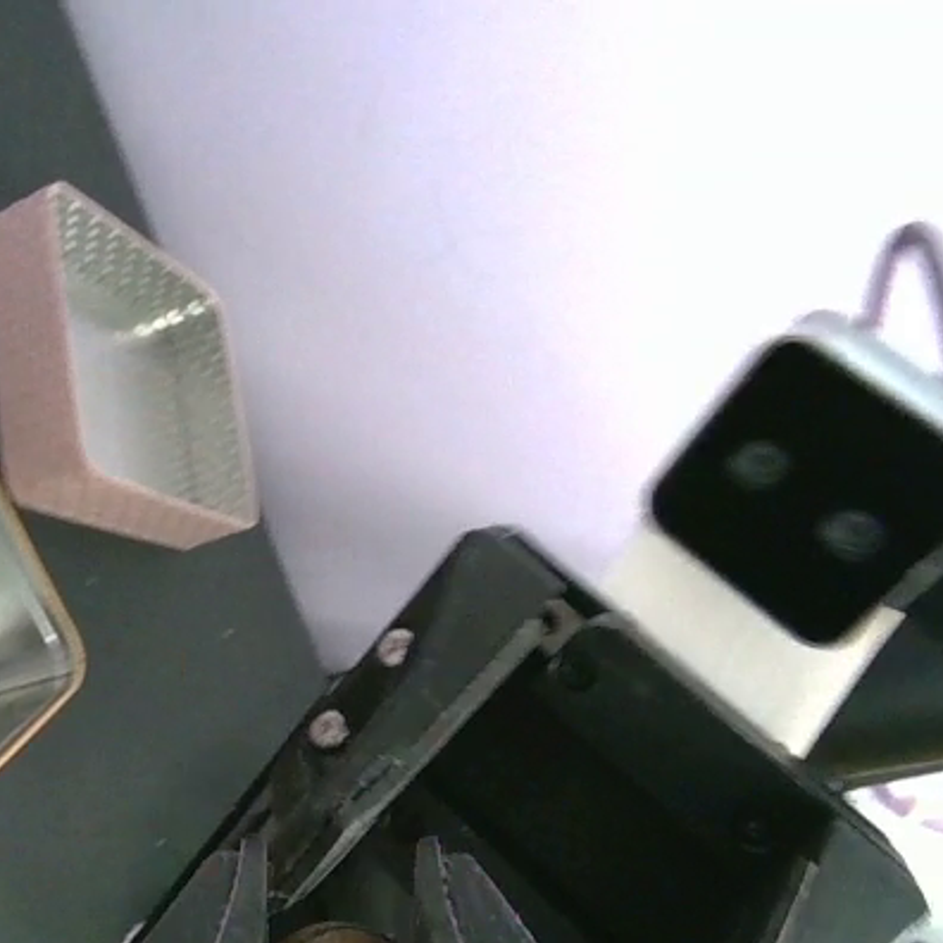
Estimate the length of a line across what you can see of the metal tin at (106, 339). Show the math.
Real size ≈ 19.3 cm
Opposite edges: (84, 199), (138, 538)
Size in the image = √((138 − 84)² + (538 − 199)²) = 343 px
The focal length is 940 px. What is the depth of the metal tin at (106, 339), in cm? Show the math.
Depth = focal length × real size / size in the image = 940 × 19.3 / 343 = 52.9 cm
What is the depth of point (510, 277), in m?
0.673
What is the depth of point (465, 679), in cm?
13.8
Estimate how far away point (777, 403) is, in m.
0.151
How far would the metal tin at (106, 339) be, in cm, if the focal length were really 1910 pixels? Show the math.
Depth = focal length × real size / size in the image = 1910 × 19.3 / 343 = 107.5 cm
